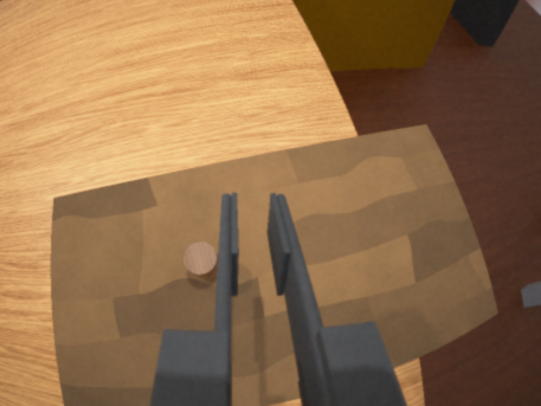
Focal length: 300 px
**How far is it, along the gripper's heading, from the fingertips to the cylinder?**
about 0.056 meters

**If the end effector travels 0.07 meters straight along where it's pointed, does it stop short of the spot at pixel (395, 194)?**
yes

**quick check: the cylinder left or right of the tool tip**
left

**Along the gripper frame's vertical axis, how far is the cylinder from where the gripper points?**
down 0.078 meters

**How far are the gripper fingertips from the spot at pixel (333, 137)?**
about 0.196 meters

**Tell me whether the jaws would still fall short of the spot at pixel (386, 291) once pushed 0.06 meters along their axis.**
no

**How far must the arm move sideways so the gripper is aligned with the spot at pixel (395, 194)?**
right 0.149 meters

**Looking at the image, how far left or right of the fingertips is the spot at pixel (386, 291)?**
right 0.123 meters

